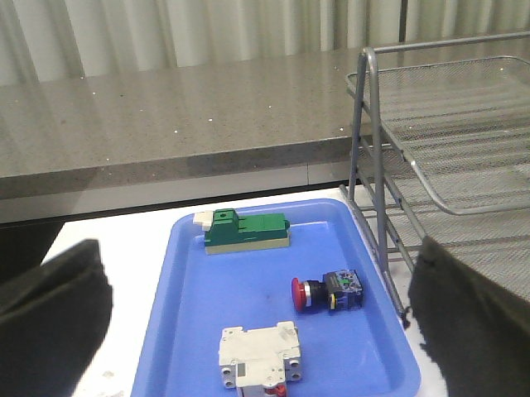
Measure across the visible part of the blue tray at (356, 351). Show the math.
Physical span ≈ 26.1 cm
Edges: (156, 298), (388, 298)
Span in pixels = 388 − 156 = 232 px
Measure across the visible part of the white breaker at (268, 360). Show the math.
Physical span ≈ 7.5 cm
Edges: (220, 366), (300, 357)
Span in pixels = √((300 − 220)² + (366 − 357)²) = 81 px
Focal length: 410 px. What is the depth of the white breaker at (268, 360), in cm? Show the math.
Distance from the camera = focal length × physical span ÷ span in pixels = 410 × 7.5 ÷ 81 = 38.0 cm
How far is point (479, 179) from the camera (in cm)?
39.4
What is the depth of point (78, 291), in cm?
8.2
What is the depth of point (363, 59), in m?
0.45
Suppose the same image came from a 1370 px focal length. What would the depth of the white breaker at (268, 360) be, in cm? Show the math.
Distance from the camera = focal length × physical span ÷ span in pixels = 1370 × 7.5 ÷ 81 = 126.9 cm
